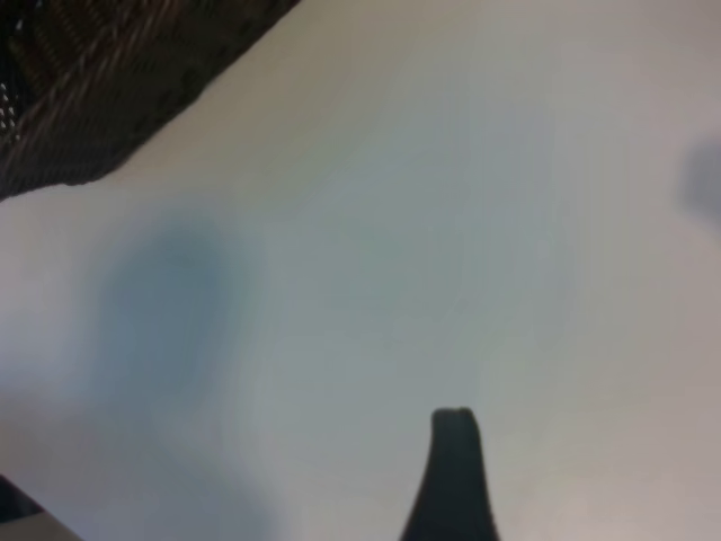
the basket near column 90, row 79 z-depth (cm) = 28
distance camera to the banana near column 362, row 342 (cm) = not in view
